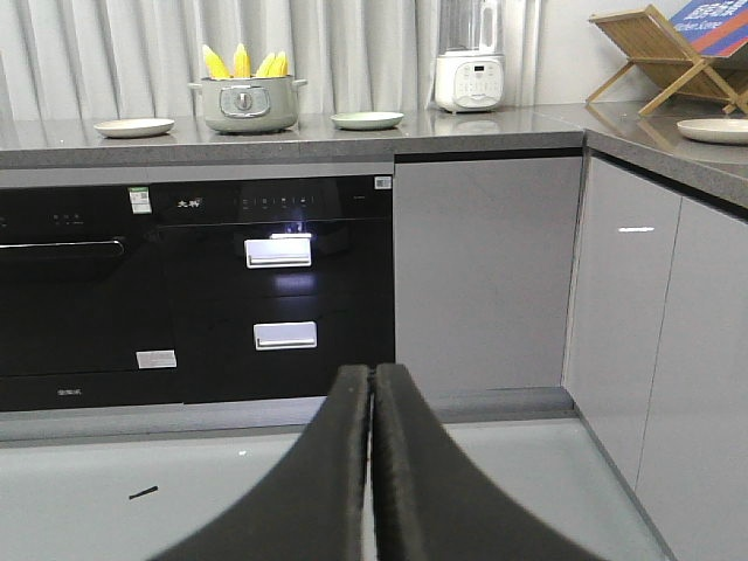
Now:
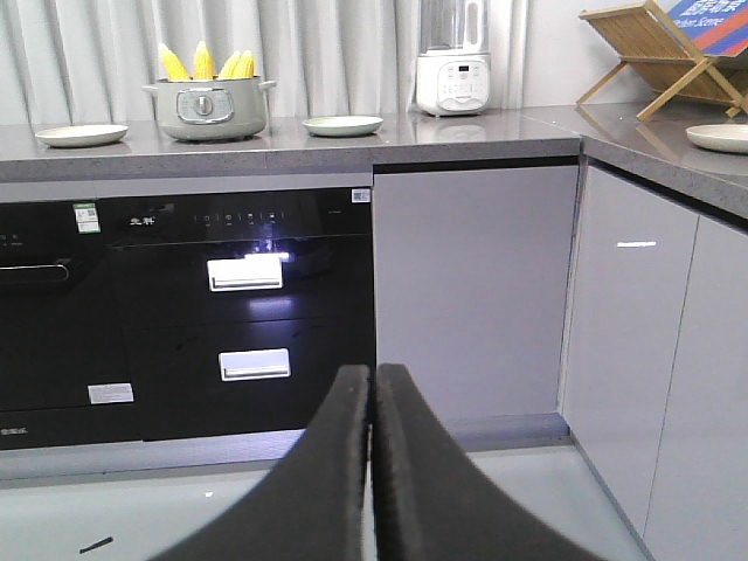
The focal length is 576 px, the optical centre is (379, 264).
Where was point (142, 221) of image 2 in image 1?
[188, 204]
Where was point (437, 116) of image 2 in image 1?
[454, 112]
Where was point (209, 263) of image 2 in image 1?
[246, 242]
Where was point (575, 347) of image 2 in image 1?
[579, 325]
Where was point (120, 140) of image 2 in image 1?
[167, 132]
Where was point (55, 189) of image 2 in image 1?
[112, 174]
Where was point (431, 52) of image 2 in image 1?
[449, 53]
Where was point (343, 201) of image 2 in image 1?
[366, 187]
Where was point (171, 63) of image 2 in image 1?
[213, 63]
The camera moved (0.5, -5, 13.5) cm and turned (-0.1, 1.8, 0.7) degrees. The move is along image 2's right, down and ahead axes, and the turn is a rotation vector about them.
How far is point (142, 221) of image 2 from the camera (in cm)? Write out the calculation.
In image 1: (188, 204)
Lens distortion: small
Without the rotation = (188, 204) rotated by (0.1, -1.8, -0.7) degrees = (167, 205)
Parallax in x = 167 - 142 = 25 px
Pixels from centre = 167 - 379 = -212 px
Depth = (focal length · move right - pixels from centre · move ahead) / parallax = (576 · 0.5 - (-212) · 13.5) / 25 = (288 - (-2862)) / 25 = 3150 / 25 = 126.0 cm
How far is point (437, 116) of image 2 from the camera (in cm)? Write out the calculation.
In image 1: (454, 112)
Lens distortion: small
Without the rotation = (454, 112) rotated by (0.1, -1.8, -0.7) degrees = (434, 111)
Parallax in y = 111 - 116 = -5 px, too small to triangulate
Estimated depth ≈ 166.4 cm
